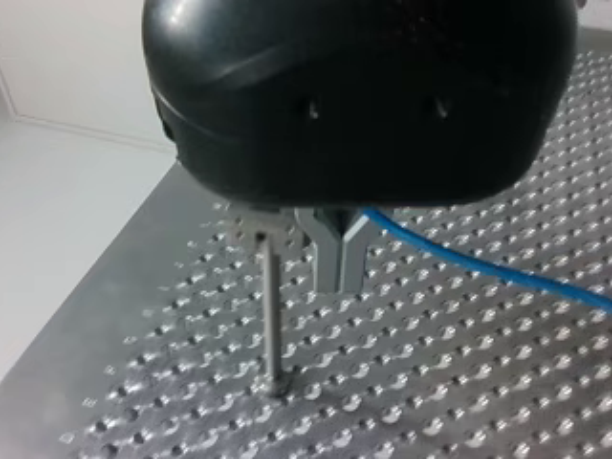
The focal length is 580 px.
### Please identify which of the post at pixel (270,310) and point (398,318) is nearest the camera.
The post at pixel (270,310).

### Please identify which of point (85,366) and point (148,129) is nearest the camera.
Point (85,366).

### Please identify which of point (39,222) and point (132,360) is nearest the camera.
Point (132,360).

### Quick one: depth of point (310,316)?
32.9cm.

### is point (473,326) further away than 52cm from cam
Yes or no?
No.

